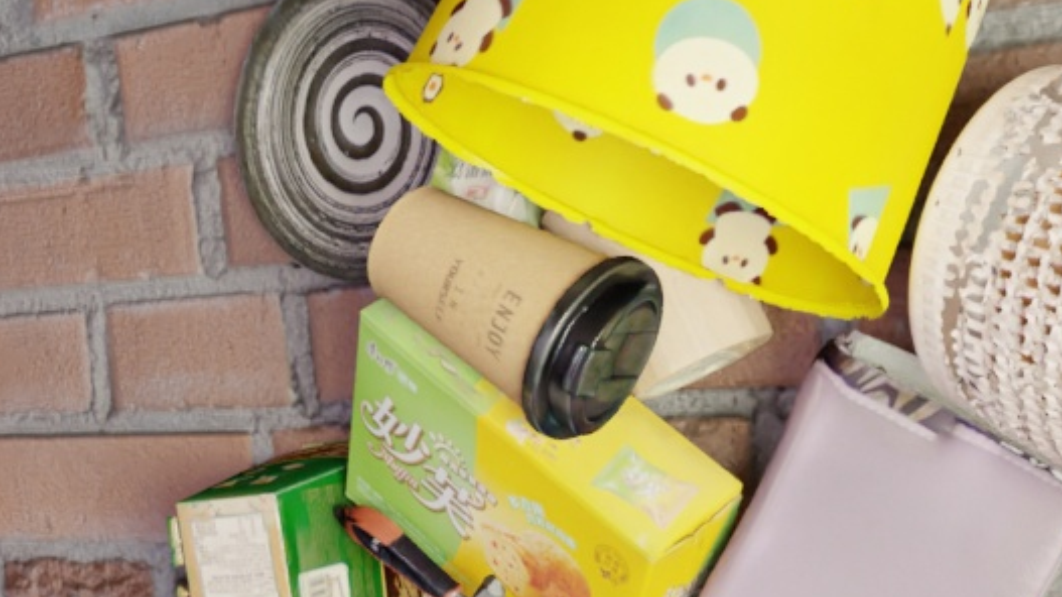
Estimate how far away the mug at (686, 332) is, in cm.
92.3
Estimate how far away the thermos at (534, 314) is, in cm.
87.5
